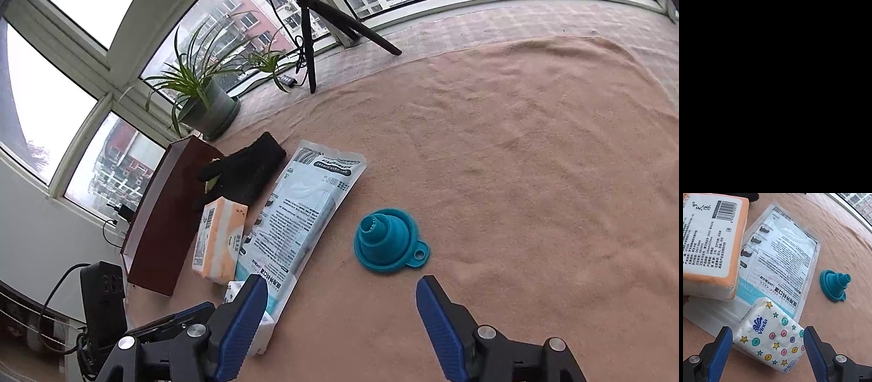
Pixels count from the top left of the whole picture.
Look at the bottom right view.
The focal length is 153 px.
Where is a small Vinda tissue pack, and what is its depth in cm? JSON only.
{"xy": [772, 342], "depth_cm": 13.9}
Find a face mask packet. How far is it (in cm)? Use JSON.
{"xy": [779, 259], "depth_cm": 20.1}
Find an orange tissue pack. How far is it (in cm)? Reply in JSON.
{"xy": [697, 249], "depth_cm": 11.3}
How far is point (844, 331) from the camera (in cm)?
25.5
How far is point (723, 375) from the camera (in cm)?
13.5
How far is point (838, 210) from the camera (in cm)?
51.6
